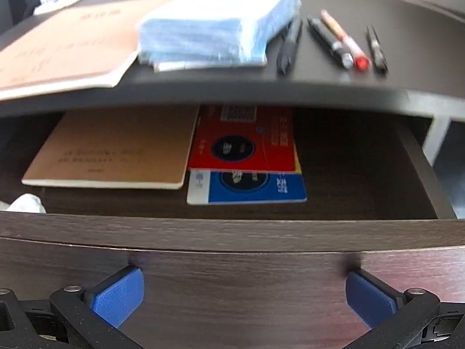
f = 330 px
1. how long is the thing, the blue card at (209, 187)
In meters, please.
~0.119 m
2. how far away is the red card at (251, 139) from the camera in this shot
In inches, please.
~15.5 in
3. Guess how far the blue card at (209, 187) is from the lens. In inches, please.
~13.3 in
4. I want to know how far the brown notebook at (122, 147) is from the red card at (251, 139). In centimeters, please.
~15.0 cm
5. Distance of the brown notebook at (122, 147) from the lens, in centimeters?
~34.4 cm
